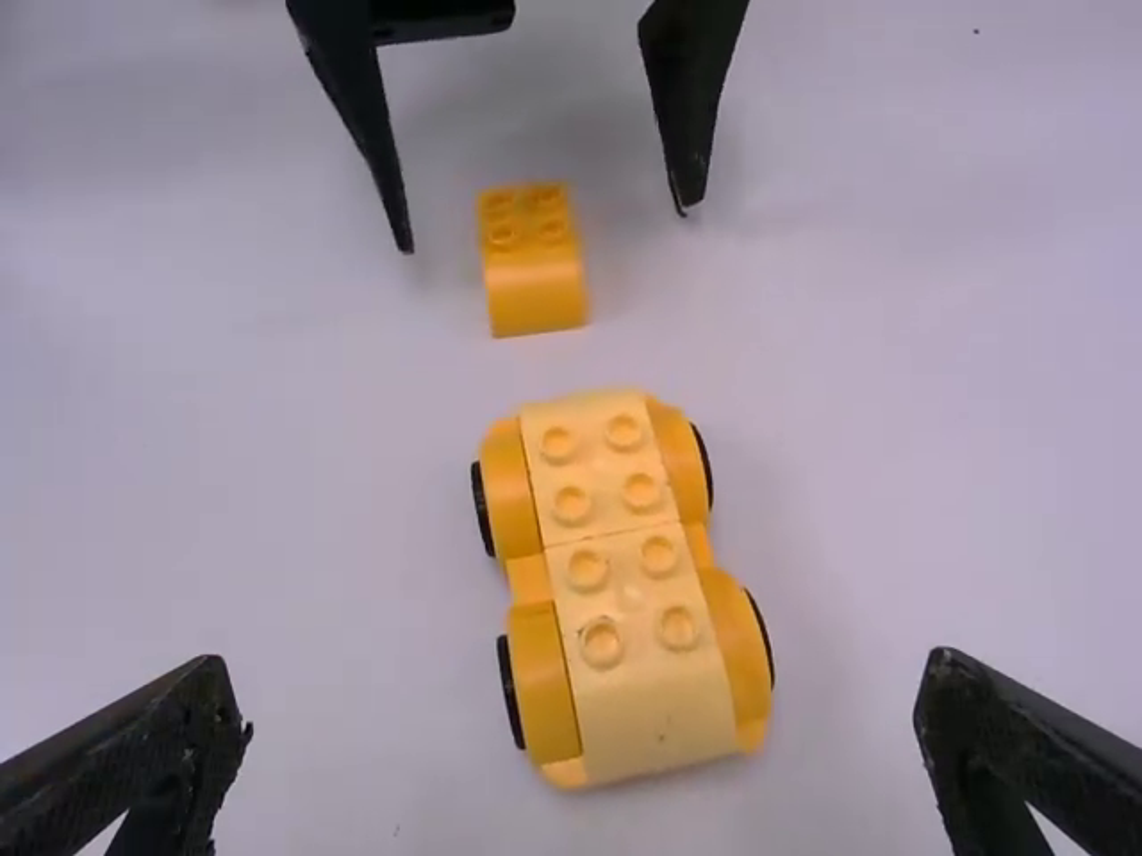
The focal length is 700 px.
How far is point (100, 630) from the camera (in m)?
0.19
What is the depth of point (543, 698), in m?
0.15
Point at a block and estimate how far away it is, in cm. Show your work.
Location: (529, 236)
Edges: (522, 187), (541, 332)
Size in the image = √((541 - 522)² + (332 - 187)²) = 146 px
Actual size ≈ 5.2 cm
Depth = focal length × actual size / size in the image = 700 × 5.2 / 146 = 24.9 cm
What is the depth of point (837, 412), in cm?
21.7
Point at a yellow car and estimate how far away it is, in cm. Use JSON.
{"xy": [636, 660], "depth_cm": 14.3}
